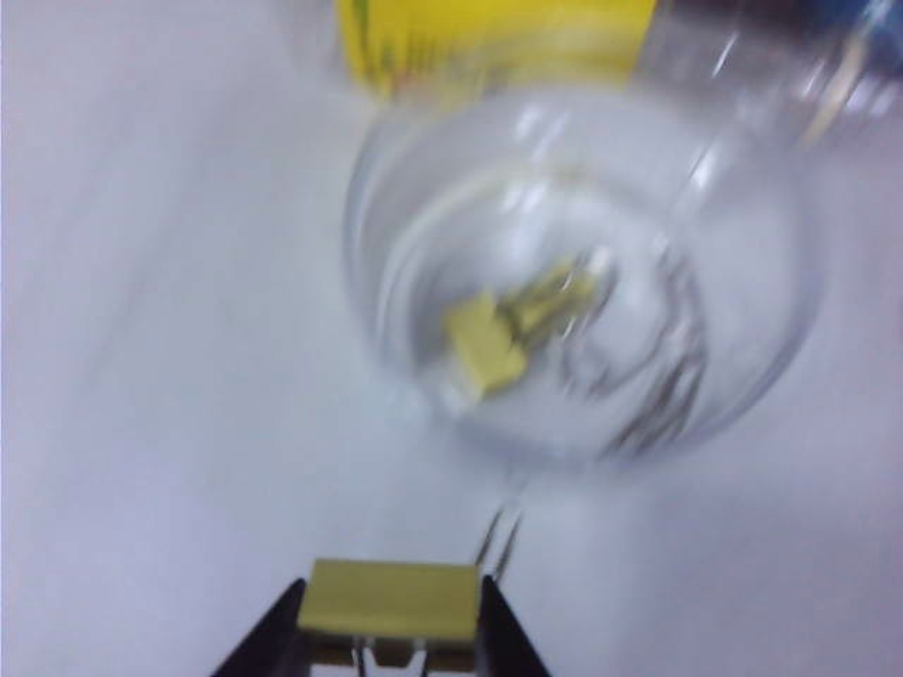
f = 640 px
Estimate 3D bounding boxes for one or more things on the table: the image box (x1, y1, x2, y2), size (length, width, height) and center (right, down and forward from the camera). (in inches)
clear glass bowl: [346, 31, 820, 461]; [5.6, 4.6, 1.7]; [1.6, -1.2, 7.0] in

